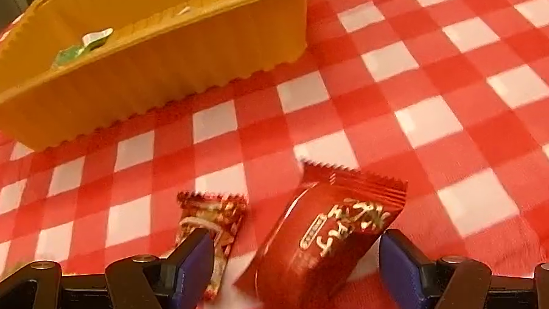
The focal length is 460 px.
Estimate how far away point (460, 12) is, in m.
0.280
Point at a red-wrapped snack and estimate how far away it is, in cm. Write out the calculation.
Position in the image: (339, 209)
Opposite edges: (281, 215), (359, 259)
Size in the image = sqrt((359 - 281)**2 + (259 - 215)**2) = 90 px
Actual size ~ 2.8 cm
Depth = focal length * actual size / size in the image = 460 * 2.8 / 90 = 14.3 cm
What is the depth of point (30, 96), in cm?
25.3
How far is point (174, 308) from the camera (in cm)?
9.3
